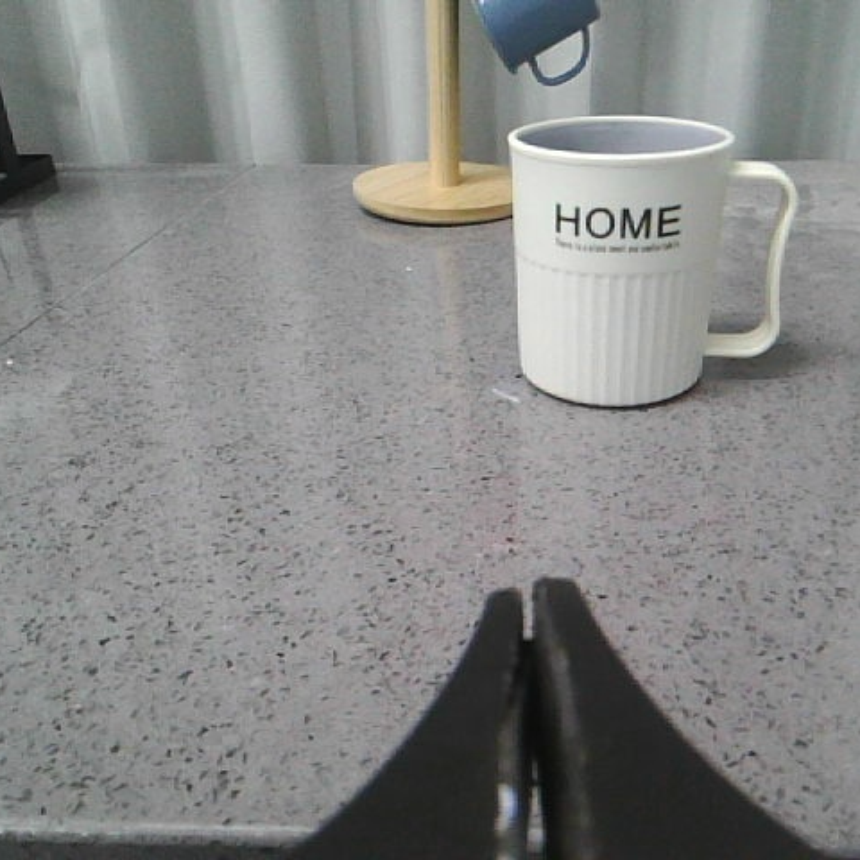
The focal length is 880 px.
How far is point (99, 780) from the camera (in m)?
0.193
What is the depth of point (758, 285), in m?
0.472
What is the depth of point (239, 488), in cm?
29.5
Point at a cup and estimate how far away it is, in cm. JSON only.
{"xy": [626, 258], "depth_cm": 31.4}
